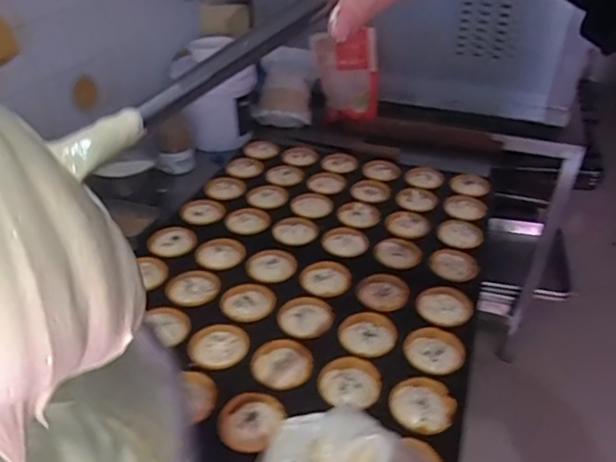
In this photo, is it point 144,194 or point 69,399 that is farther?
point 144,194

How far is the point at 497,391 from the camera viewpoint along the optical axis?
1.87 m

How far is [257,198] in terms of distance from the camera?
113.3 cm

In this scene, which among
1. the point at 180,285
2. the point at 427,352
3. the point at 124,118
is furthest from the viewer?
the point at 180,285

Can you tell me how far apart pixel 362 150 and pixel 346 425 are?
1.08 metres

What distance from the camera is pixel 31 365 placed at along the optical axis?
13.6 cm

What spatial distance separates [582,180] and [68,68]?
1.95m

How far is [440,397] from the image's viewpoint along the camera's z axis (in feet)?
2.31

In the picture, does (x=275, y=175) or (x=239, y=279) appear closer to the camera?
(x=239, y=279)

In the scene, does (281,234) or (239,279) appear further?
(281,234)

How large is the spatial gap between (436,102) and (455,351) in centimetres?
104.8

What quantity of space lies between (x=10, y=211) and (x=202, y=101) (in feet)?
4.22

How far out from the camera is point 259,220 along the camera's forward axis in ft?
3.47

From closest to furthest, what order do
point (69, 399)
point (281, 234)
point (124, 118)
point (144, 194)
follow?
point (124, 118), point (69, 399), point (281, 234), point (144, 194)

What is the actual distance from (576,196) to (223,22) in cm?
162.7

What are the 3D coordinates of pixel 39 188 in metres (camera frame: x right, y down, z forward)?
(-0.078, -0.012, 0.151)

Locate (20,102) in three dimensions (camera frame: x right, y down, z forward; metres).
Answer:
(-0.582, -0.261, 1.058)

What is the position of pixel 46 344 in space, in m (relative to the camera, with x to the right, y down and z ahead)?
(-0.069, 0.030, 0.137)

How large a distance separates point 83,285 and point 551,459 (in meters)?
2.05

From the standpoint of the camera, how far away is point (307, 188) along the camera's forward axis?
1.18 metres

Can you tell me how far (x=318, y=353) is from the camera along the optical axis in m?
0.76

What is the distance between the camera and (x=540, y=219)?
2.31 meters

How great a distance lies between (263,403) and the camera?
2.241 feet
